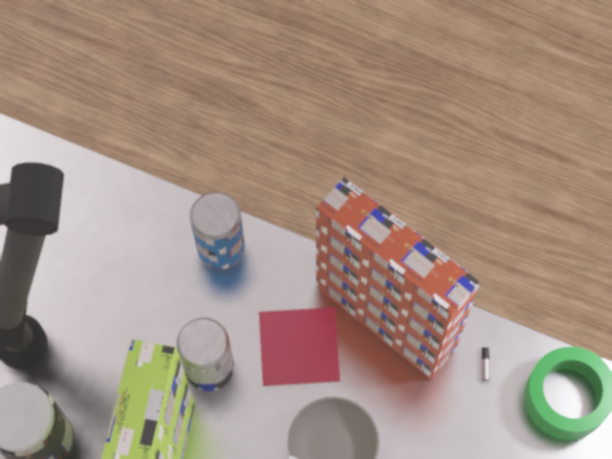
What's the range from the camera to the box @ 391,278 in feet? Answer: 5.3
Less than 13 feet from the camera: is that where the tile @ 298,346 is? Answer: yes
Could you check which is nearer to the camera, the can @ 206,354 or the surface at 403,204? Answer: can @ 206,354
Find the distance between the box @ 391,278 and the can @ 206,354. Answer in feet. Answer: 0.9
